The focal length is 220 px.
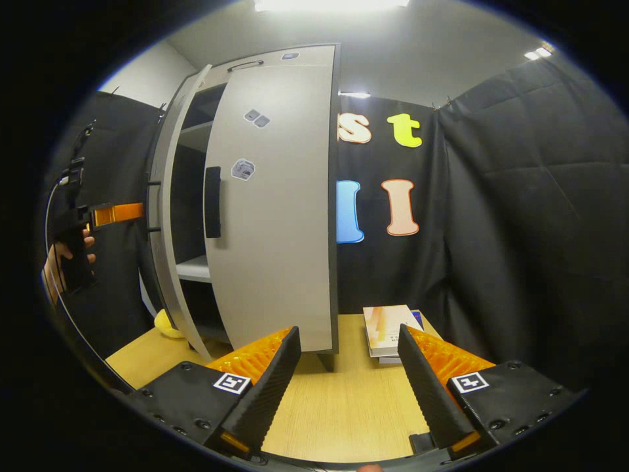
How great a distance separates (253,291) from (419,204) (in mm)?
917

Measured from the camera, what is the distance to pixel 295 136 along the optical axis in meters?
0.375

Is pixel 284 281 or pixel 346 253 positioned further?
pixel 346 253

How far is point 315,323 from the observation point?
441 mm

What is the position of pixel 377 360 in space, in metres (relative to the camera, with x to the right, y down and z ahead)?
(0.181, 0.449, 0.530)

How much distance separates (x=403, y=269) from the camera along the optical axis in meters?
0.990

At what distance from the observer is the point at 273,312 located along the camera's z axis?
43.6 cm

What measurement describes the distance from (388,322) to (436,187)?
0.813 metres

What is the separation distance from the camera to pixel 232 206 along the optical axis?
1.281 feet

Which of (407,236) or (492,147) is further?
(407,236)

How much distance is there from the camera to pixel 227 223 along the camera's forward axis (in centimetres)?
39.6

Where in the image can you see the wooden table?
(348, 406)

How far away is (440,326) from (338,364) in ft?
2.444

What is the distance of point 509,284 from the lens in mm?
526

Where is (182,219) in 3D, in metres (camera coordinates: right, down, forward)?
(-0.460, -0.064, 0.617)

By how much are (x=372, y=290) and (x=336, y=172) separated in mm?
784

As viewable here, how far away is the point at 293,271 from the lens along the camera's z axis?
42.0 centimetres

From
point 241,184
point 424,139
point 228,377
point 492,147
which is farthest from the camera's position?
point 424,139
